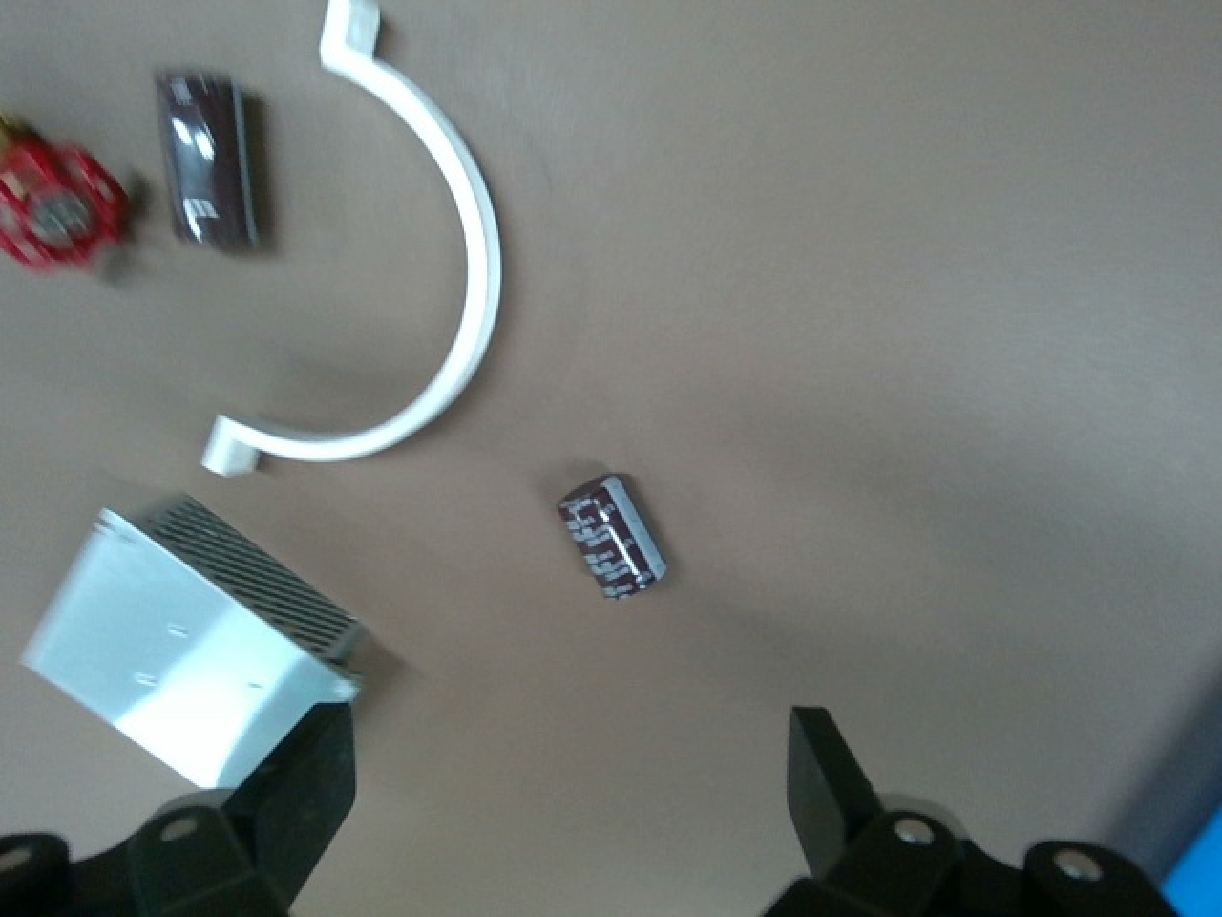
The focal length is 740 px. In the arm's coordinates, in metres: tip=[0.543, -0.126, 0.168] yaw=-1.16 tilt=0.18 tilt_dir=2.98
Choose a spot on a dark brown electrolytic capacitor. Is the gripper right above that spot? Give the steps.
Dark brown electrolytic capacitor: at (201, 106)
Spot straight below the gripper: (625, 535)
Gap right in the picture ~ -0.160 m
Gap up in the picture ~ 0.170 m
Picture right, in the arm's axes = (cos(yaw), sin(yaw)) = (cos(-1.16), sin(-1.16)) = (0.399, -0.917)
Picture up, in the arm's axes = (-sin(yaw), cos(yaw)) = (0.917, 0.399)
Move = gap right * picture right + gap up * picture up = -0.160 * (0.399, -0.917) + 0.170 * (0.917, 0.399) = (0.092, 0.215) m
Target = tip + move = (0.543, -0.126) + (0.092, 0.215) = (0.635, 0.089) m
Length of the move = sqrt(0.092**2 + 0.215**2) = 0.234 m
Lined up (within 0.02 m)? 0.234 >= 0.02, so no
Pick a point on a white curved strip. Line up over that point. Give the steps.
White curved strip: at (350, 29)
Spot straight below the gripper: (625, 535)
Gap right in the picture ~ -0.098 m
Gap up in the picture ~ 0.193 m
Picture right, in the arm's axes = (cos(yaw), sin(yaw)) = (cos(-1.16), sin(-1.16)) = (0.399, -0.917)
Picture up, in the arm's axes = (-sin(yaw), cos(yaw)) = (0.917, 0.399)
Move = gap right * picture right + gap up * picture up = -0.098 * (0.399, -0.917) + 0.193 * (0.917, 0.399) = (0.138, 0.167) m
Target = tip + move = (0.543, -0.126) + (0.138, 0.167) = (0.681, 0.041) m
Length of the move = sqrt(0.138**2 + 0.167**2) = 0.217 m
Lined up already (within 0.02 m)? 0.217 >= 0.02, so no
